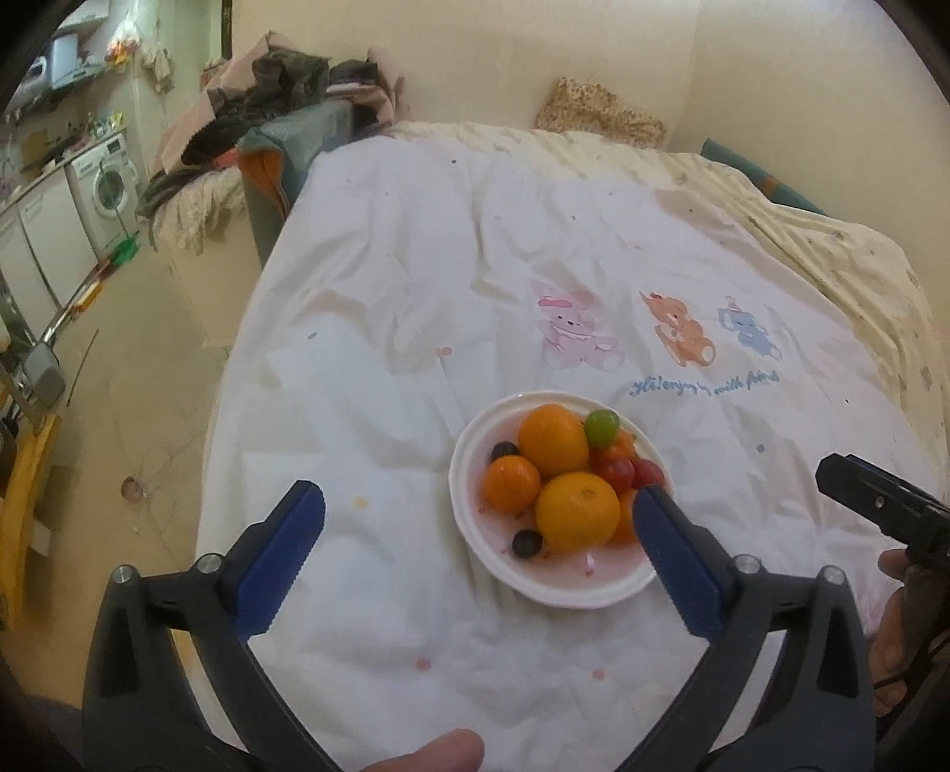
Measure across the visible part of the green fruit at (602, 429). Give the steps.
Physical span: about 3.3 cm
Edge pixels: (602, 409), (602, 449)
Span in the image = 449 - 409 = 40 px
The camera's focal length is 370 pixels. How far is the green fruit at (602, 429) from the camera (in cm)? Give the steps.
Distance from the camera = focal length * physical span / span in the image = 370 * 3.3 / 40 = 30.5 cm
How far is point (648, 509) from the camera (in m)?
0.097
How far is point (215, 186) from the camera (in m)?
0.489
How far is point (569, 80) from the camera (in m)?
1.134
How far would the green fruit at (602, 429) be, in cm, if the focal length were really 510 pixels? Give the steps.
Distance from the camera = focal length * physical span / span in the image = 510 * 3.3 / 40 = 42.1 cm
